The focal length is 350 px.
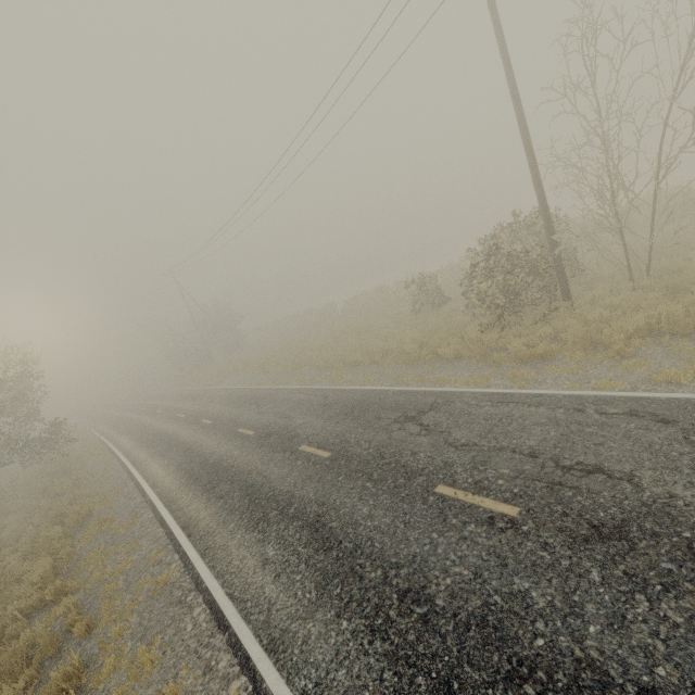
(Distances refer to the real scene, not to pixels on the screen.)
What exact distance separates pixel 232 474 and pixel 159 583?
11.3ft

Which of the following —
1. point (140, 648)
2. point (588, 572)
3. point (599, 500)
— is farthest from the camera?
point (140, 648)

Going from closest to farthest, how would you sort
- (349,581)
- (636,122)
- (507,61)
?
(349,581), (507,61), (636,122)

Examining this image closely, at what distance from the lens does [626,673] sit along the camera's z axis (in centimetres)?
317

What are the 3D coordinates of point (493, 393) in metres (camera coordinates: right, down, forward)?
(3.71, 1.17, 8.83)

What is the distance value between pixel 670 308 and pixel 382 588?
906 centimetres

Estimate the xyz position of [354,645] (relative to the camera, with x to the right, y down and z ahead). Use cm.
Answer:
(9, 382, 446)

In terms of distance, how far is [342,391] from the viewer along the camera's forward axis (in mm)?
13625

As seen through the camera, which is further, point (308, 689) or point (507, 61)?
point (507, 61)

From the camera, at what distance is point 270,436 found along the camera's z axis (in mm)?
12102

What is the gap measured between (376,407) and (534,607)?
23.1ft

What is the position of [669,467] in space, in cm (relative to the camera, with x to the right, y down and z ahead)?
(451, 168, 487)

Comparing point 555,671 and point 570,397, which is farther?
point 570,397

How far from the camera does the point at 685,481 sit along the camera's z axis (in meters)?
4.58

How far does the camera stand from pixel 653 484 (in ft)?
15.5

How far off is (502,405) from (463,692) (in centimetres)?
560

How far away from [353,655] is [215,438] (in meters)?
11.5

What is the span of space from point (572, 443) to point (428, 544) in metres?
3.08

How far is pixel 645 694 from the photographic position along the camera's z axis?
301 cm

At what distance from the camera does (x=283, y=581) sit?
5922mm

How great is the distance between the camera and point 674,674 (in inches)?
120

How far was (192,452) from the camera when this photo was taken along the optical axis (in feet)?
46.2

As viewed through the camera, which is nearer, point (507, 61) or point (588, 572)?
point (588, 572)
